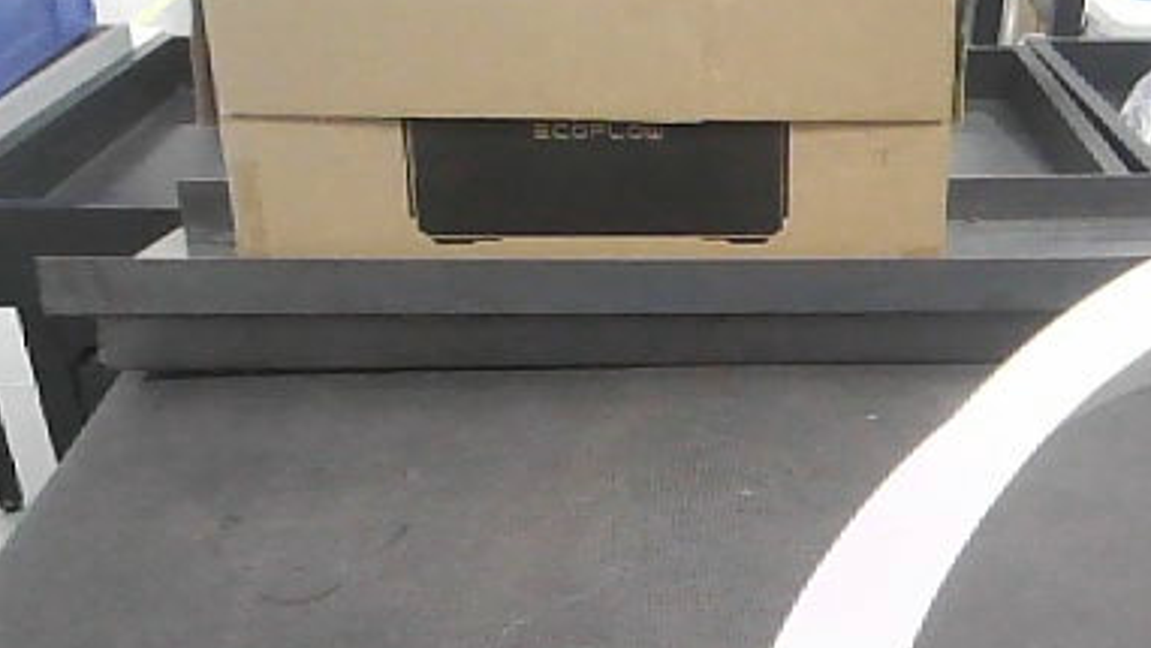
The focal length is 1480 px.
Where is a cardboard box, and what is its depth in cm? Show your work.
Pixel: (573, 1)
Endpoints: (212, 73), (959, 73)
Size in pixels = 959 − 212 = 747 px
Real size ≈ 46.5 cm
Distance = focal length × real size ÷ size in pixels = 1480 × 46.5 ÷ 747 = 92.1 cm
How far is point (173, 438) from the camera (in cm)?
88.5
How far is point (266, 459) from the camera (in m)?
0.863
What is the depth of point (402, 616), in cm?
72.1
